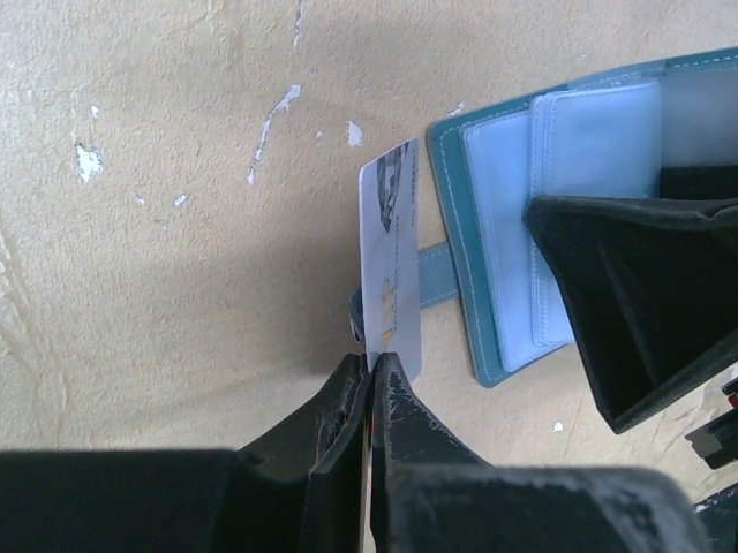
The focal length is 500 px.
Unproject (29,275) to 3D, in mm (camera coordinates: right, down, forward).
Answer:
(-85, 0, 129)

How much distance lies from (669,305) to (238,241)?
119mm

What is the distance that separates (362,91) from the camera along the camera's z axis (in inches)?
5.82

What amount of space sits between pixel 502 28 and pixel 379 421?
13.4 centimetres

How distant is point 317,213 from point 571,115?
0.306 feet

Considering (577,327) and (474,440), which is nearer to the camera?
(577,327)

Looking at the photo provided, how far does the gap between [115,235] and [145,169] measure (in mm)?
19

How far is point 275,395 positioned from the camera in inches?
6.47

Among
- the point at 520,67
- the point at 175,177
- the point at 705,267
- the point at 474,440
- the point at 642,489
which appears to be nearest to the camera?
the point at 642,489

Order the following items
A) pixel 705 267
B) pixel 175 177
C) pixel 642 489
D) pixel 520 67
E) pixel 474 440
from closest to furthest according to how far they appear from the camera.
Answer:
pixel 642 489 → pixel 705 267 → pixel 175 177 → pixel 520 67 → pixel 474 440

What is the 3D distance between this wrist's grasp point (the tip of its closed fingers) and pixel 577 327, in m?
0.064

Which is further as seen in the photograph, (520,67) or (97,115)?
(520,67)

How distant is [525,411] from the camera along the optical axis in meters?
0.214

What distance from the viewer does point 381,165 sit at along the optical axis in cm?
11.8

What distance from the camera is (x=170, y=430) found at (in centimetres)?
15.4

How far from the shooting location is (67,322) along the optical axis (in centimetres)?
13.5

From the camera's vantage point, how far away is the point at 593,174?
0.171m

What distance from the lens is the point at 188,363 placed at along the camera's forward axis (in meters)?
0.150

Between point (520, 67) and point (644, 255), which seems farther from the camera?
point (520, 67)

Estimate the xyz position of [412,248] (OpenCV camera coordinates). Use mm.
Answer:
(14, -9, 154)

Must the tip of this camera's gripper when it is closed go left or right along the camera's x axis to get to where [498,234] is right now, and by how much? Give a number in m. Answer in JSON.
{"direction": "right", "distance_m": 0.045}

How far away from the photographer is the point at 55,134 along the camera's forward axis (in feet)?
0.402

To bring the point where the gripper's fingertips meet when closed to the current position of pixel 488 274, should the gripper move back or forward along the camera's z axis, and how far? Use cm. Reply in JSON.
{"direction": "forward", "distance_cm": 3.0}

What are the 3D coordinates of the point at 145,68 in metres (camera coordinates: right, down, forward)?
(-0.055, -0.051, 0.126)

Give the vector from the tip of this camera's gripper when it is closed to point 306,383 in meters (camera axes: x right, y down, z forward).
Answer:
(-0.022, 0.009, 0.019)

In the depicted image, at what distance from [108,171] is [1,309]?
0.043 m

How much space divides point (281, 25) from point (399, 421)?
108 mm
